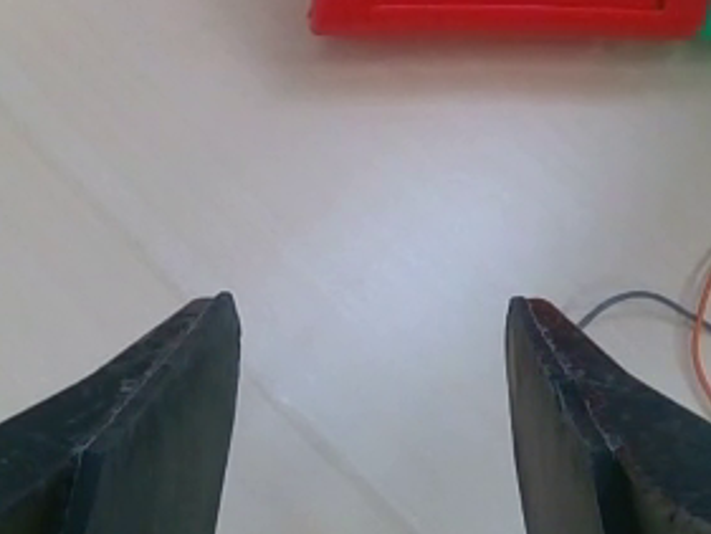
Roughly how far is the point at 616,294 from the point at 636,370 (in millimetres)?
23

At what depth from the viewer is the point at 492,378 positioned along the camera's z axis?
281mm

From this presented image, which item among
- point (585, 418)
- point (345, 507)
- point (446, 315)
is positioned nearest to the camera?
point (585, 418)

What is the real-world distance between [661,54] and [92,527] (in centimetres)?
28.5

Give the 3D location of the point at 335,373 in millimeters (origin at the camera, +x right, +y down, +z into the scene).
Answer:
(-5, 29, 274)

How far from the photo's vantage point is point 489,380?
28.0 centimetres

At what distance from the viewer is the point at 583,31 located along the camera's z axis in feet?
0.952

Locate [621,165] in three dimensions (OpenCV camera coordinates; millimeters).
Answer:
(84, -32, 308)

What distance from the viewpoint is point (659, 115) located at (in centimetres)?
31.6

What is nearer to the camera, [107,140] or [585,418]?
[585,418]

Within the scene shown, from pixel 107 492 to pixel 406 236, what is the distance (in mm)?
204

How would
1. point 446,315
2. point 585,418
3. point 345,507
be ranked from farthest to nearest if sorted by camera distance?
point 446,315, point 345,507, point 585,418

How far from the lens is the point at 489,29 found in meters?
0.282

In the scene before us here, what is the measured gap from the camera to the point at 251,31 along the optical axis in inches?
11.82

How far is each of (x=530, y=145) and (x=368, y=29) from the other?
6.7cm

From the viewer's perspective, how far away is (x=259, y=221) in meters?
0.283

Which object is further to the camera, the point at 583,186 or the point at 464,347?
the point at 583,186

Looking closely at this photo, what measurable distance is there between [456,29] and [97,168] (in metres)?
0.109

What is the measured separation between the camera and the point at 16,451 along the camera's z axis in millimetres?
91

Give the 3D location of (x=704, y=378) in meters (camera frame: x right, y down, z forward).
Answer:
(0.104, 0.033, 0.291)

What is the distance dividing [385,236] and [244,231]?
0.041 meters

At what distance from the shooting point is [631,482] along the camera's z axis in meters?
0.080
